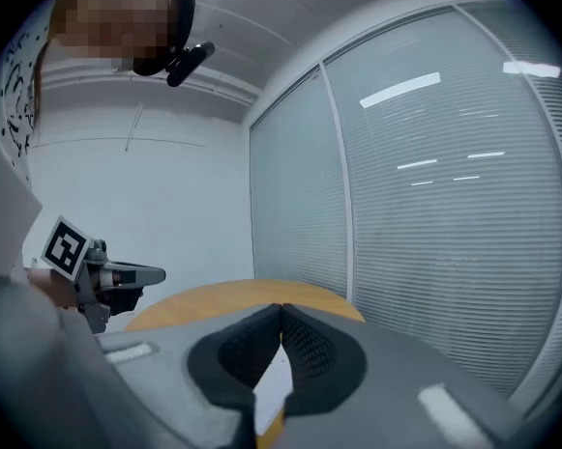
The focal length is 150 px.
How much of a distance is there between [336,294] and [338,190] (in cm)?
58.2

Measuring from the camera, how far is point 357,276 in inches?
27.30

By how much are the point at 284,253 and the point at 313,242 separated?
1.016 feet

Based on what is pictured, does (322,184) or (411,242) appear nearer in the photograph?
(411,242)

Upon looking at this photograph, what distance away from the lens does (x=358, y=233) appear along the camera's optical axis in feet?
2.303

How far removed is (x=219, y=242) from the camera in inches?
58.16

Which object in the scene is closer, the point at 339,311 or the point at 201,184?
the point at 339,311

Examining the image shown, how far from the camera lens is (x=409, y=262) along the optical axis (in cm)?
50.2

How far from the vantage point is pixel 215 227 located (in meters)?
1.478

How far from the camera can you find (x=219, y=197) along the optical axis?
1540mm

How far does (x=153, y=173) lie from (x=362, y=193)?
72.60 inches

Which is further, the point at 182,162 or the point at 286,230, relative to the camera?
the point at 182,162

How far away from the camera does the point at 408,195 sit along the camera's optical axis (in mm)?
511

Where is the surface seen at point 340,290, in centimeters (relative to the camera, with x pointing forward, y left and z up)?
(76.2, -34.7, -37.9)

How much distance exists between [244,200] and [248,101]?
131.1 cm

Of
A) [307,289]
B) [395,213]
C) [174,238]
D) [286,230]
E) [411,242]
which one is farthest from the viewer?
[174,238]

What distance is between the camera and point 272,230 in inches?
50.46

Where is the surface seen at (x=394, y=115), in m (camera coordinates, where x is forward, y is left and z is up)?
(0.513, -0.551, 0.545)

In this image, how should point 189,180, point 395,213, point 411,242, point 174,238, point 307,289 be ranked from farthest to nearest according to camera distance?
point 189,180 → point 174,238 → point 307,289 → point 395,213 → point 411,242

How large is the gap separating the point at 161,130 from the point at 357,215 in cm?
212.2

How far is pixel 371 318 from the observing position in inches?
23.89

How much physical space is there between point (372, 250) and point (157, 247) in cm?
173.8

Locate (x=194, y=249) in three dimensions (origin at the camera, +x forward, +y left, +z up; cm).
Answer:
(135.1, 87.7, -25.0)
